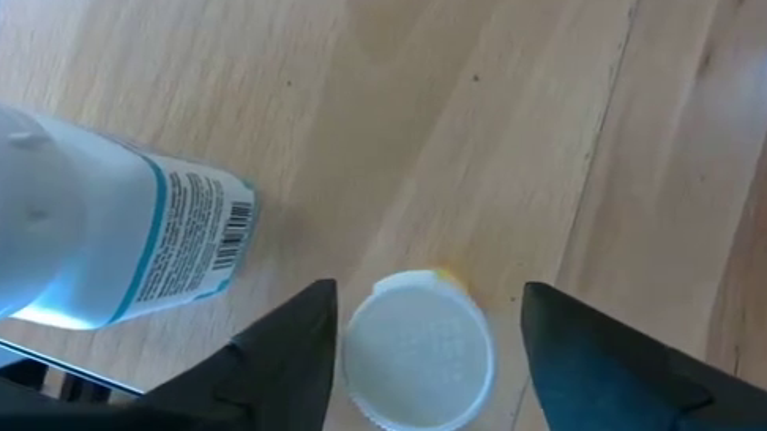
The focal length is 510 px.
Which side edge, right or left, would the white bottle @ (x=65, y=229) leave the frame through if it took the longest horizontal path out?
right
If horizontal pixel positions are counted from the image's left edge, is the white bottle @ (x=65, y=229)'s value smaller or larger than the gripper's?
smaller
